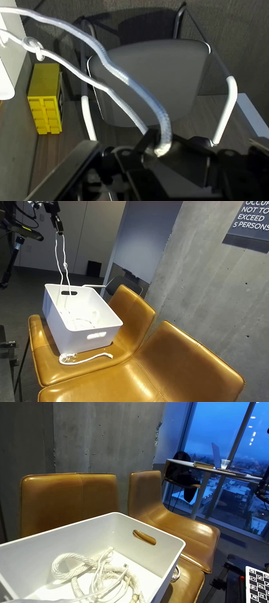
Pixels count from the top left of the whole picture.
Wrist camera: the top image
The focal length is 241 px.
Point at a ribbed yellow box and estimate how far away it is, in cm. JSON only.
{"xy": [45, 97], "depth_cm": 125.8}
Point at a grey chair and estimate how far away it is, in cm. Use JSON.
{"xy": [170, 72], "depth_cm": 98.9}
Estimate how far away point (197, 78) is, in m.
1.017
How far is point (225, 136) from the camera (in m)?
1.463
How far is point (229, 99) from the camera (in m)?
0.838
